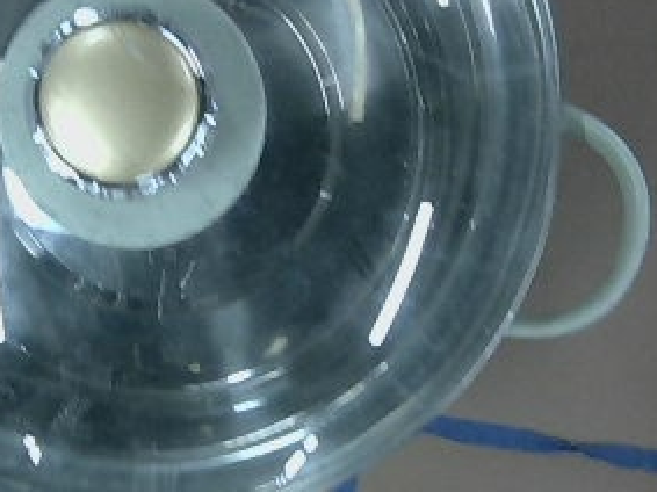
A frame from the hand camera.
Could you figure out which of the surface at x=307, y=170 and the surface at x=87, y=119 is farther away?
The surface at x=307, y=170.

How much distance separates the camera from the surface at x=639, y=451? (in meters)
Roughly 0.465 metres.

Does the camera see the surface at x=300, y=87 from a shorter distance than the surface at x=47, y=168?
No.

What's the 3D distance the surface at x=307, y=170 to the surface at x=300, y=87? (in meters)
Roughly 0.032 metres.

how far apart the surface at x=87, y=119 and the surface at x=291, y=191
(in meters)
Roughly 0.169 metres.

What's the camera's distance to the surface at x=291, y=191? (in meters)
Roughly 0.412 metres.

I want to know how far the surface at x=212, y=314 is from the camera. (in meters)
Roughly 0.407 metres.

